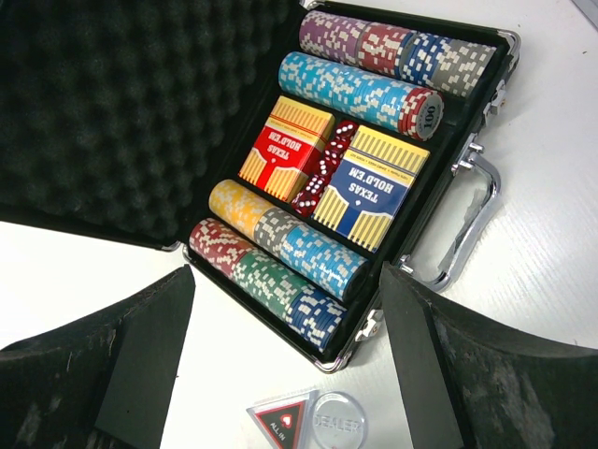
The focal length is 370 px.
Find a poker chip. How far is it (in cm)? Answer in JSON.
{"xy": [370, 97], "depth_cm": 30.2}
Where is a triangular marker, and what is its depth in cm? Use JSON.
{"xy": [278, 418], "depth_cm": 32.7}
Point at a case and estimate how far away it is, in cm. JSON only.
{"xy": [137, 102], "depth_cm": 29.8}
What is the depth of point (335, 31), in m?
0.330
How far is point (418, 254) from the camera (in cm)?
30.5
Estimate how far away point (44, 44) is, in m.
0.230
